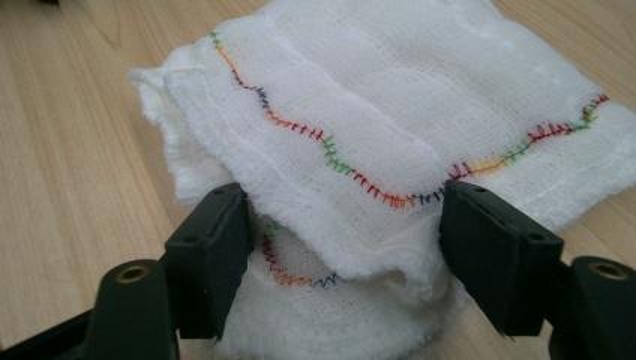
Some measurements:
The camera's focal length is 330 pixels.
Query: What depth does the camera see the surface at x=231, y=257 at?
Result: Around 7.6cm.
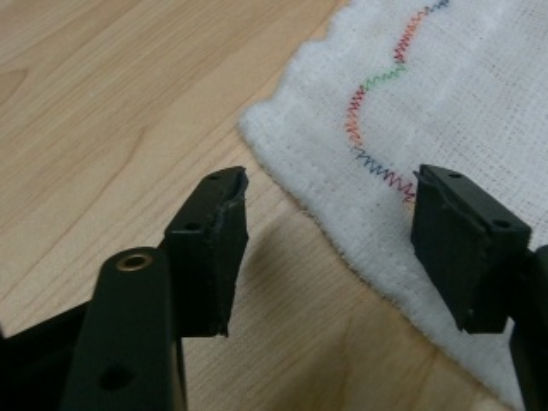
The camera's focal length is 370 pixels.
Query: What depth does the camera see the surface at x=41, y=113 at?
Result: Around 14.9cm.
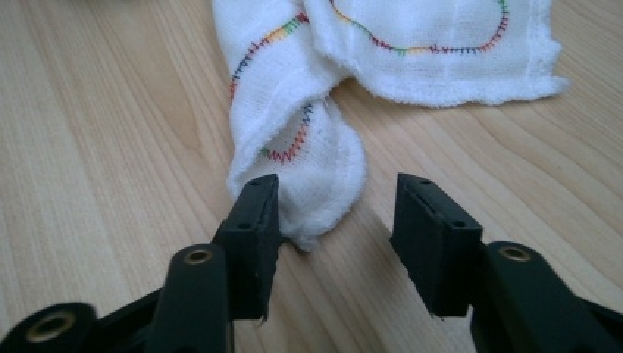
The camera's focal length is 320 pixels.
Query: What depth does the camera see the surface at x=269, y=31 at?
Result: Around 12.9cm.
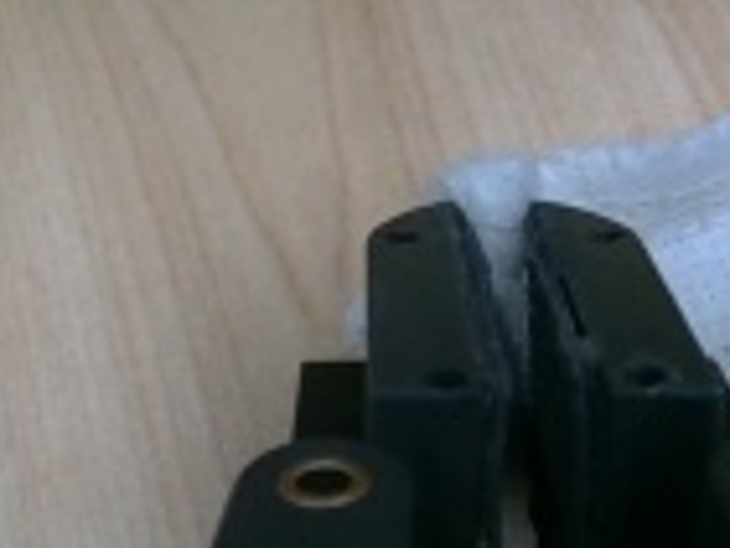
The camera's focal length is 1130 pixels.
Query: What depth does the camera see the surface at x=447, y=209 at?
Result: Around 10.9cm.
